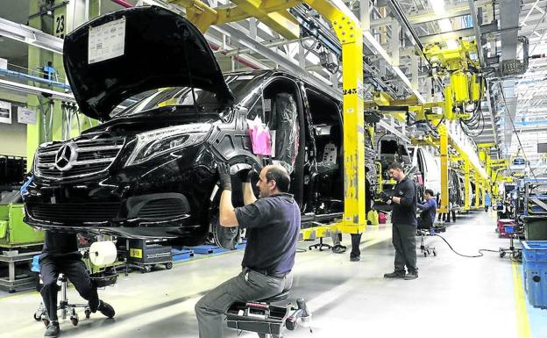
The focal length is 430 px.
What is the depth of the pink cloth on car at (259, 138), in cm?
326.6
